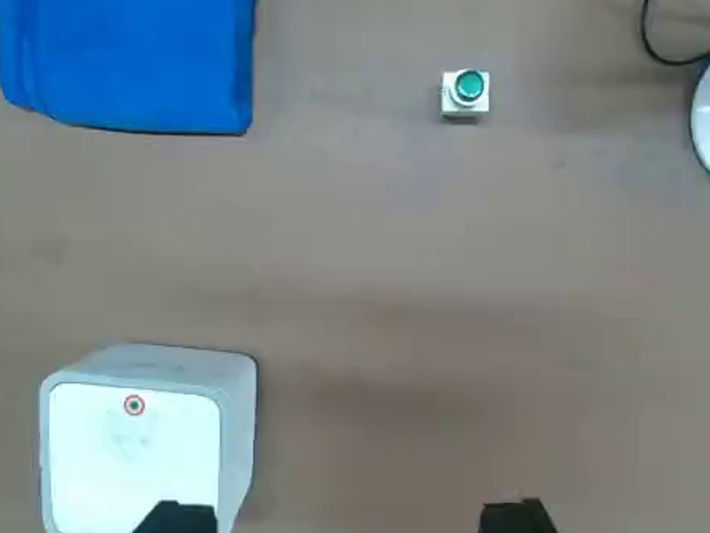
Prompt: The green button at (467,89) or the surface at (658,266): which one is nearer the camera?
Response: green button at (467,89)

Prompt: What's the straight distance from the white box at (140,443) over to the green button at (467,89)? I need it in centimetres. Number only.
Response: 36.8

Prompt: Which is closer to the camera if you compare the surface at (548,406) and the white box at (140,443)?
Response: white box at (140,443)

Prompt: distance camera the surface at (93,344)
I need it in centimetres. Number only.
Response: 59.7

Prompt: Give me the range from the camera to the surface at (446,217). I need it in centimetres. Number only.
Response: 55.8

Prompt: What is the distance between the camera and the surface at (612,190)? I need it in centimetres. Number only.
Response: 54.5

Prompt: What's the depth to the surface at (666,268)? I need it in centimetres. Number only.
Response: 54.9

Prompt: So how far away from us is the surface at (231,387) in this picture? I need it in centimetres. Number only.
Response: 49.5

